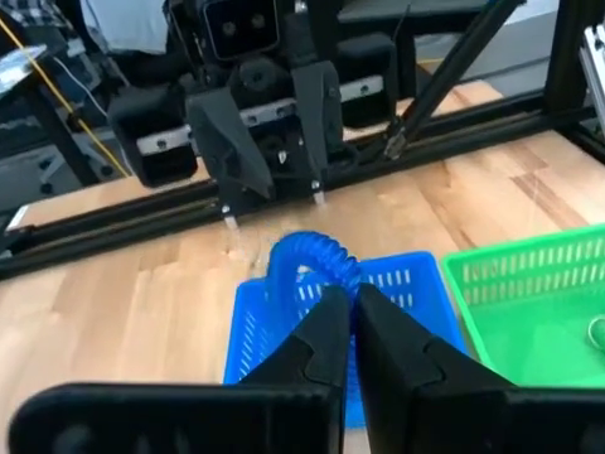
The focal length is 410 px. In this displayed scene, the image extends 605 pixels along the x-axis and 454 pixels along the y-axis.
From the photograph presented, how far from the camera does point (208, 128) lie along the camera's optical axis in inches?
9.84

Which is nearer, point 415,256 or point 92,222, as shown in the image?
point 415,256

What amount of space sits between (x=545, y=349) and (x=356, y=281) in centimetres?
24.9

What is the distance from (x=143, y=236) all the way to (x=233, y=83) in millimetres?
291

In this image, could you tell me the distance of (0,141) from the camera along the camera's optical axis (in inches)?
108.03

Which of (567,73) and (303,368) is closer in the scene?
(303,368)

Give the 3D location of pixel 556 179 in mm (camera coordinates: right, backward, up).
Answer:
(266, -418, 49)

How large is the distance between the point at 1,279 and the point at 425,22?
2.563 ft

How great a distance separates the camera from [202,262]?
0.44 meters

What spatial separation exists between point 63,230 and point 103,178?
1961 mm

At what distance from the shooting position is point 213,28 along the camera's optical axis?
24.2 cm

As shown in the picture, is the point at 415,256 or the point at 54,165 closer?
the point at 415,256

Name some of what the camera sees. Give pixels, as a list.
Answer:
- blue spring keychain [313, 262]

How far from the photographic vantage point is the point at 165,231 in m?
0.49

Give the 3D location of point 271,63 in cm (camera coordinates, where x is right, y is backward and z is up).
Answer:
(-2.0, -26.0, 10.4)

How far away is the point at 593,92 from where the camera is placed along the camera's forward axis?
0.42 m

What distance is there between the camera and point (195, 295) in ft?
1.34

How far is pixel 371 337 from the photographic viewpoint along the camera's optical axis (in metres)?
0.08
